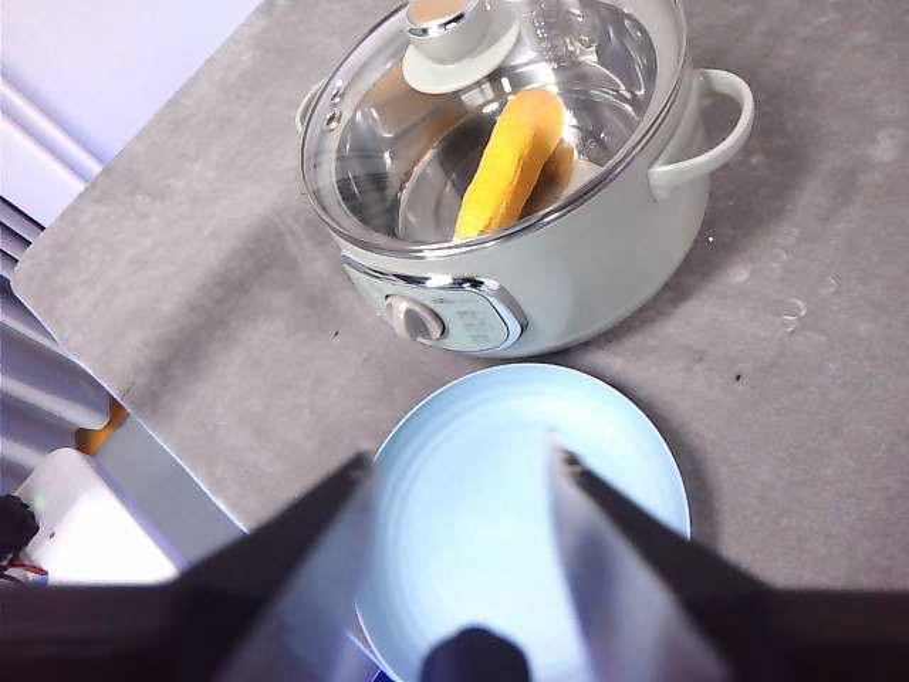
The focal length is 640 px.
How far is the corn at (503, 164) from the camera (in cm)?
41.6
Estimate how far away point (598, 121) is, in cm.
44.1
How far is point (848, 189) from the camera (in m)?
0.408
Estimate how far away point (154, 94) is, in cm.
137.4
